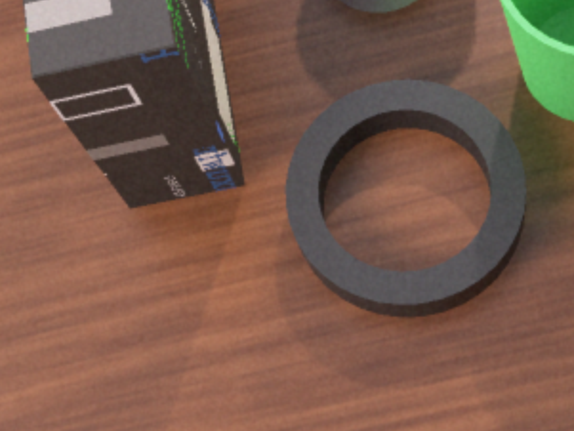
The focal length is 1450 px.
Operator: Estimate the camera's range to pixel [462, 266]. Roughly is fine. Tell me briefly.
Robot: Looks like 642 millimetres.
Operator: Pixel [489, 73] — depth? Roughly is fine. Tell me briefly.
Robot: Close to 693 millimetres.
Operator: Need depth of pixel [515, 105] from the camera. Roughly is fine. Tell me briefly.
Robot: 687 millimetres.
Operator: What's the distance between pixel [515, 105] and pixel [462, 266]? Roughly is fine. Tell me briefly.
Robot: Straight line: 90 millimetres.
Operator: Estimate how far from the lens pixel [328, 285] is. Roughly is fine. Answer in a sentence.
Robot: The camera is 662 millimetres from pixel [328, 285].
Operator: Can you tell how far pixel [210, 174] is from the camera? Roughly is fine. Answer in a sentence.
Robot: It's roughly 670 millimetres from the lens.
